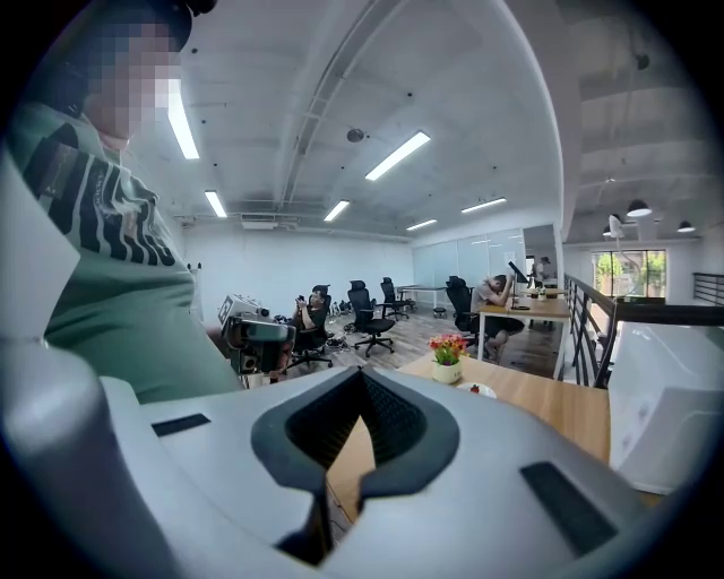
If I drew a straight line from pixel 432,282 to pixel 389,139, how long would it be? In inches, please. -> About 201.5 inches.
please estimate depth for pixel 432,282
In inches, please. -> About 250.2 inches.
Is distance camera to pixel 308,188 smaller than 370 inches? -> Yes.
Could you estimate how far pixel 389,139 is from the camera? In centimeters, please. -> About 253.6 centimeters.
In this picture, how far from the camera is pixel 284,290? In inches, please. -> About 187.4 inches.
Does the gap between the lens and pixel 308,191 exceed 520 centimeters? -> No.
